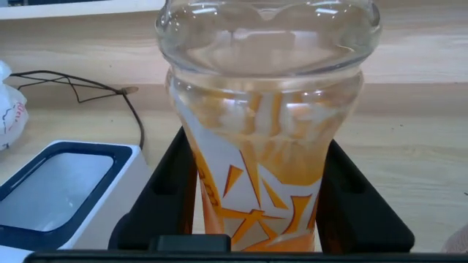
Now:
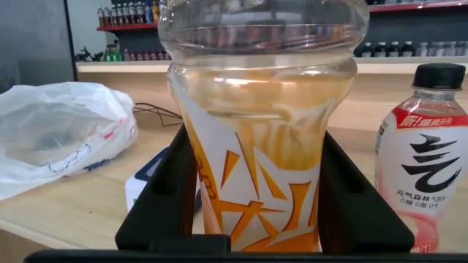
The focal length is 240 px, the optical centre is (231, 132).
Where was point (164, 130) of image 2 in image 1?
[83, 109]
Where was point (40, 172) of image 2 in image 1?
out of view
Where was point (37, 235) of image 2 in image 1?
out of view
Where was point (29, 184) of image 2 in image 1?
out of view
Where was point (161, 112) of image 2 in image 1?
[75, 83]
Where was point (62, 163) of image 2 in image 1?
out of view
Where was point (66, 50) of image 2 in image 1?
out of view
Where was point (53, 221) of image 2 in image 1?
out of view
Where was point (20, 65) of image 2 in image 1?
out of view
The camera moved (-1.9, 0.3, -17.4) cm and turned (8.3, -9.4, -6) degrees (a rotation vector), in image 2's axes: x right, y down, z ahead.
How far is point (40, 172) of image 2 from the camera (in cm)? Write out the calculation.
In image 1: out of view, so can't triangulate
Estimated depth ≈ 45.0 cm
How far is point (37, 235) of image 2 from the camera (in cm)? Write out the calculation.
In image 1: out of view, so can't triangulate
Estimated depth ≈ 34.1 cm
